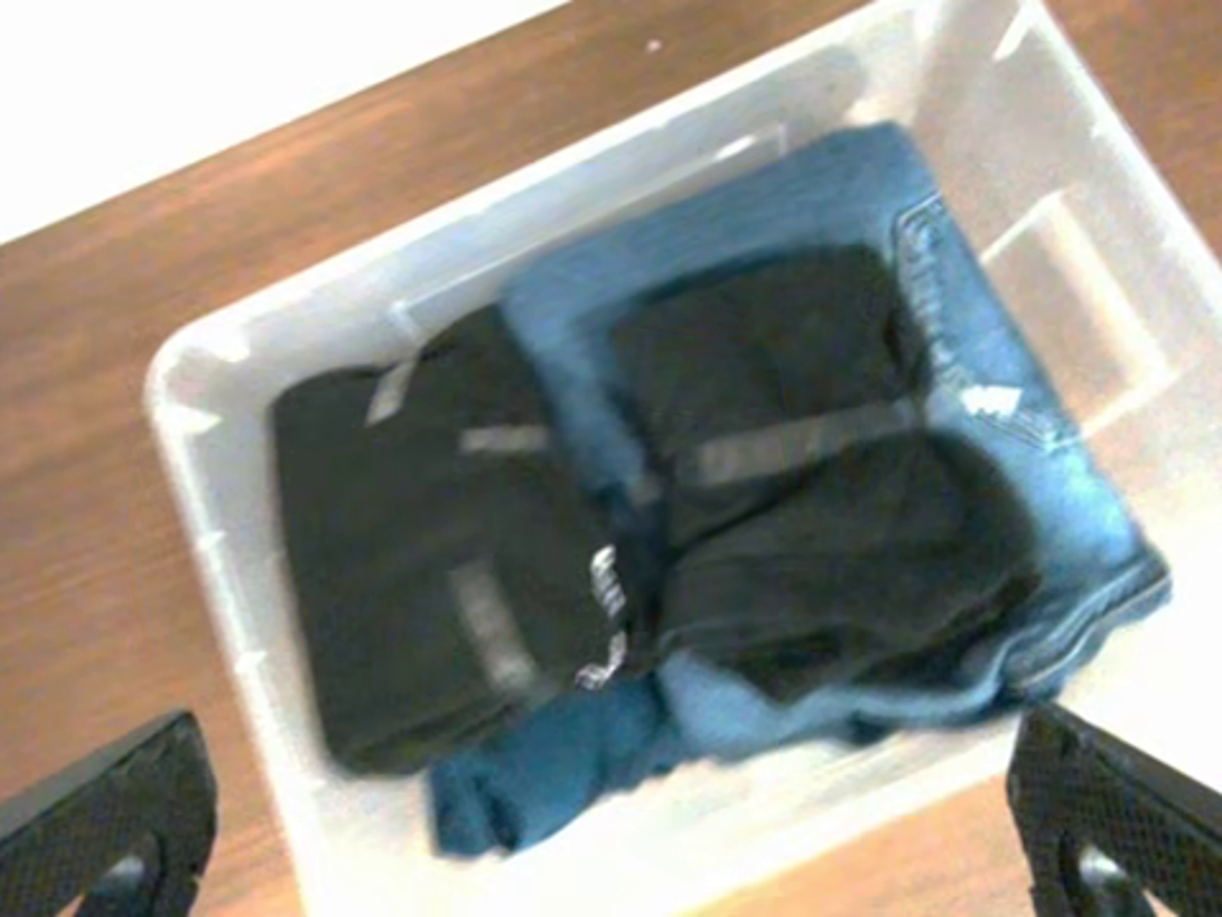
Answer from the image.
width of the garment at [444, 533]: 11.3 cm
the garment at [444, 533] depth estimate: 30.3 cm
